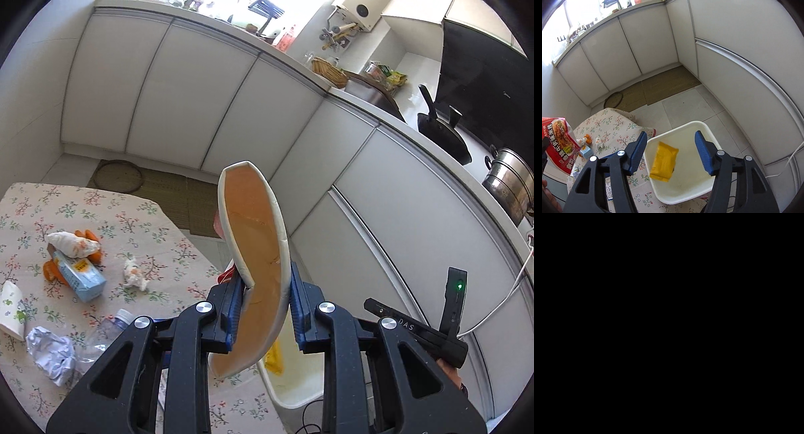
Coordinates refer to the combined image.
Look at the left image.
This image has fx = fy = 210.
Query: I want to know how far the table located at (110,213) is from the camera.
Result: 34.0cm
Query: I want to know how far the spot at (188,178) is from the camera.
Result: 102.4cm
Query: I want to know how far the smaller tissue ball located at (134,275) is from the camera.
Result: 27.7cm
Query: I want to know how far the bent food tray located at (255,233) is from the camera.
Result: 11.6cm
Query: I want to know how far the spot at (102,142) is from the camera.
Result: 68.2cm
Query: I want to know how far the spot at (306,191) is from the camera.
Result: 92.7cm
